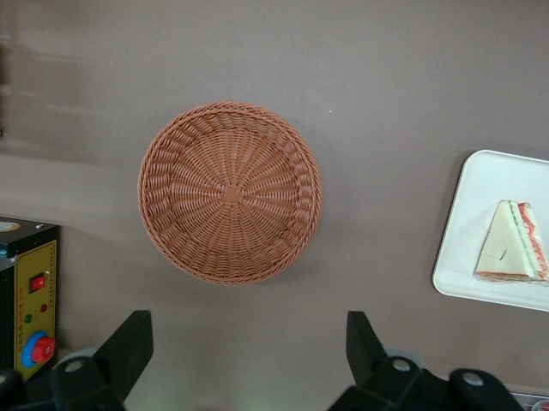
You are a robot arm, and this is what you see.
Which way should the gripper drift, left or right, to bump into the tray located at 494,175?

right

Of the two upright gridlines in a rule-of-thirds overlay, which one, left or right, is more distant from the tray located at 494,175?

left

